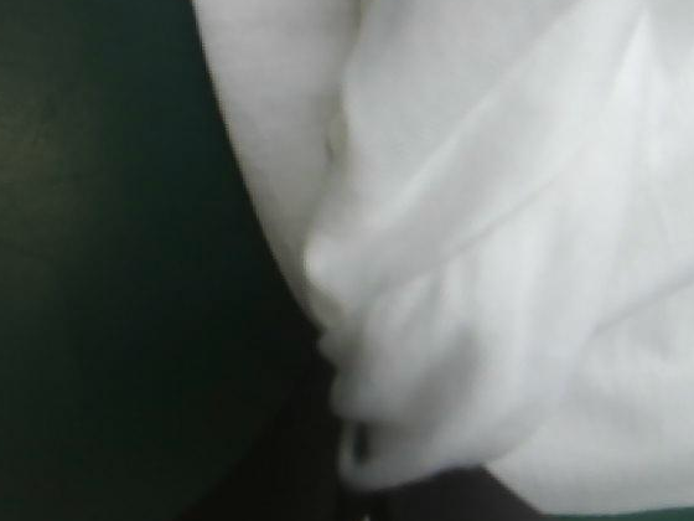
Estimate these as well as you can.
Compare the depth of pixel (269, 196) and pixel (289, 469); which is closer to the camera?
pixel (289, 469)
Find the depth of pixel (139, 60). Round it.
About 9 cm.
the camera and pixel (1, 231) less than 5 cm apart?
no
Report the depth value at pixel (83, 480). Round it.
The camera is 12 cm from pixel (83, 480).
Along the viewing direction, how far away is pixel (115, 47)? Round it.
9 cm.
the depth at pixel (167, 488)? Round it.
Roughly 12 cm from the viewpoint.
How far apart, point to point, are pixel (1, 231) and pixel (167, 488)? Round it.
approx 6 cm
